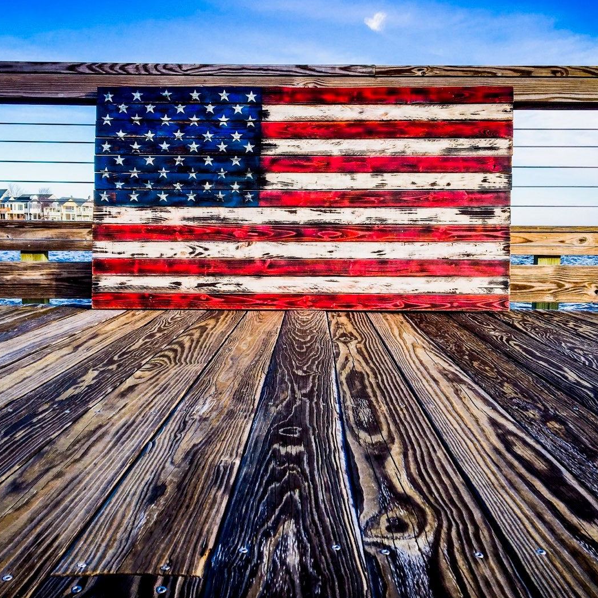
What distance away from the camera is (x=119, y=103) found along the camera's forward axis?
2881 mm

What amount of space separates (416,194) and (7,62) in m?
2.72

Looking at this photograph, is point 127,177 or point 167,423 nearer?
point 167,423

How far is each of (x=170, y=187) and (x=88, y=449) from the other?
2.16 metres

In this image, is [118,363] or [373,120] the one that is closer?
[118,363]

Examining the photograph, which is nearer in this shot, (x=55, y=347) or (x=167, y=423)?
(x=167, y=423)

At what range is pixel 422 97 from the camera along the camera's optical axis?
9.37 feet

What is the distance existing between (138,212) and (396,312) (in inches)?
70.1

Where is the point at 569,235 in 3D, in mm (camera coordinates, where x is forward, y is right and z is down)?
(3109, 1882, -444)

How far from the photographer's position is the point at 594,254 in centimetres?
311

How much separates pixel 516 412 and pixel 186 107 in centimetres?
261

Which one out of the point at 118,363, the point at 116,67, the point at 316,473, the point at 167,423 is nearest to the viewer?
the point at 316,473

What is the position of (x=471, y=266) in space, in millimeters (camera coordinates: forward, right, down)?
(2878, 1111, -208)

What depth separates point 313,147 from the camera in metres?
2.88

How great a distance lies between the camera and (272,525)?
2.48 feet

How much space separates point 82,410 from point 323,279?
1.87m

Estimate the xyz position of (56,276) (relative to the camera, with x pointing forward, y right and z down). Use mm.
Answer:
(3175, -1713, -155)

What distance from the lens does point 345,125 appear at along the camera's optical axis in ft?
9.41

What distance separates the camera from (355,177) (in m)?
2.87

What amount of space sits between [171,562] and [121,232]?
2534 mm

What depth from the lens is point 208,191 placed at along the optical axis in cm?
288

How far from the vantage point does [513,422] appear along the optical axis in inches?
46.7

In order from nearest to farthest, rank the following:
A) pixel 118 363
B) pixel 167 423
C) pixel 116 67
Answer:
pixel 167 423
pixel 118 363
pixel 116 67
